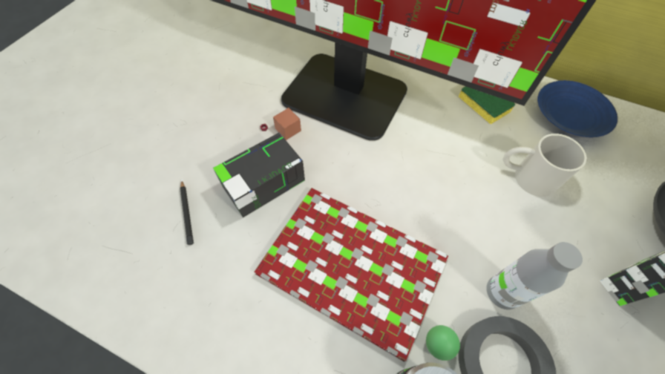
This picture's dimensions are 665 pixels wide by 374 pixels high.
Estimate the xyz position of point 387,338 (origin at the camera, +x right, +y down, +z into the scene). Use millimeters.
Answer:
(73, 203, 471)

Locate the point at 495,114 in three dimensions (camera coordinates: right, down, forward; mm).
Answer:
(306, -136, 660)

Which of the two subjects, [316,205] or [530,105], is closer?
[316,205]

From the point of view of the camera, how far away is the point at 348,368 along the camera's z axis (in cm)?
46.4

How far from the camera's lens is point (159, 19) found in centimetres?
83.1

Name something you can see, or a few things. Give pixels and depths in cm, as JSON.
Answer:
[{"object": "monitor", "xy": [421, 41], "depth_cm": 53.5}, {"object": "plate", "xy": [577, 108], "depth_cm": 69.7}, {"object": "pencil", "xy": [186, 214], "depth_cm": 56.3}, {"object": "book", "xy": [355, 271], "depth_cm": 51.7}]

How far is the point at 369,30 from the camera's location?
0.56m

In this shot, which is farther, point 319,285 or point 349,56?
point 349,56

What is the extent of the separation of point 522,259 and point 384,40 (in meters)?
0.38

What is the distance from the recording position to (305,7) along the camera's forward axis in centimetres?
58.3

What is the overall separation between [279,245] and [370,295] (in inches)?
6.07

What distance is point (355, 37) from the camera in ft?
1.92

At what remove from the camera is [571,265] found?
1.224ft

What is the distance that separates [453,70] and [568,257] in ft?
1.04

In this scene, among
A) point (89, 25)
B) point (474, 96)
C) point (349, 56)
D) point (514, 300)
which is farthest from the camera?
point (89, 25)

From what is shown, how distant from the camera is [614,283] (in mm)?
503

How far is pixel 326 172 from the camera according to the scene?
61.9cm

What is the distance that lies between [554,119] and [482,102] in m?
0.15
